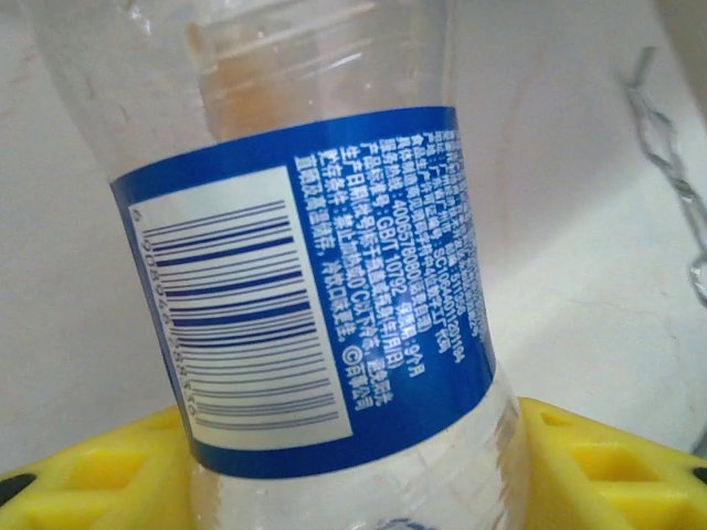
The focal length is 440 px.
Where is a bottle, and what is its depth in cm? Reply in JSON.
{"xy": [273, 138], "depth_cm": 4.9}
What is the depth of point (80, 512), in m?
0.058
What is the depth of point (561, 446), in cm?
7.0
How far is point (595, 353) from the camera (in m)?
0.299
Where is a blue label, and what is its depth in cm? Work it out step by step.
Location: (305, 254)
Edges: (279, 130), (357, 464)
Apparent size = √((357 − 279)² + (464 − 130)²) = 343 px
Physical size ≈ 4.2 cm
Distance from the camera = focal length × physical size ÷ apparent size = 440 × 4.2 ÷ 343 = 5.4 cm
